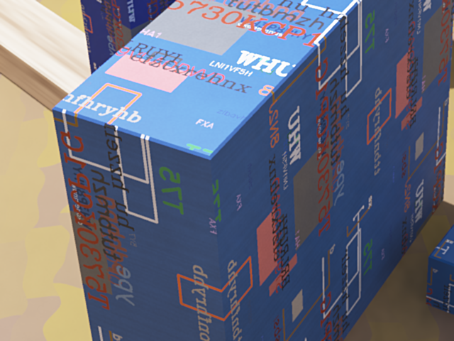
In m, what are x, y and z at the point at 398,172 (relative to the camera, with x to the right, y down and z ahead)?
(0.072, 0.001, 0.547)

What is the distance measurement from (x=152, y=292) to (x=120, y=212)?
34 millimetres

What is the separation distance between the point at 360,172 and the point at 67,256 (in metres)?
0.160

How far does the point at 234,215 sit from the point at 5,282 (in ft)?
0.660

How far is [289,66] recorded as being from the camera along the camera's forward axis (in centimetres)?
42.9

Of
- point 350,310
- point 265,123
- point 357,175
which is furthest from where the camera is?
point 350,310

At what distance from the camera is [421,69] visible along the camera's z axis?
53.6 cm

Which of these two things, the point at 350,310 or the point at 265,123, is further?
the point at 350,310

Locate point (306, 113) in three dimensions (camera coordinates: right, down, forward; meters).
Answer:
(0.027, -0.020, 0.446)

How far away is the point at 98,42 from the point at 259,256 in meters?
0.197

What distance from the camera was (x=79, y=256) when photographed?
45.8cm

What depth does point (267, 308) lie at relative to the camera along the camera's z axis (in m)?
0.464

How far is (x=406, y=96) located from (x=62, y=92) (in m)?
0.211

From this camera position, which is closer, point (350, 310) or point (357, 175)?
point (357, 175)

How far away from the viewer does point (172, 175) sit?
0.407m

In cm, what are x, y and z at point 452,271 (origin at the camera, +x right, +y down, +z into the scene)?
(9.4, 4.2, 54.0)

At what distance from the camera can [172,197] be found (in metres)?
0.412

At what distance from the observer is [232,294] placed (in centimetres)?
43.5

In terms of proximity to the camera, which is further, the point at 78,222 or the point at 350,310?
the point at 350,310

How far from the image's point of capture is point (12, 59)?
702mm

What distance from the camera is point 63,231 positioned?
614 millimetres

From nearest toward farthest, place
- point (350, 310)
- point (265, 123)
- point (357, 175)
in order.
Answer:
point (265, 123) < point (357, 175) < point (350, 310)

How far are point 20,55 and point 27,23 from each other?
32 mm
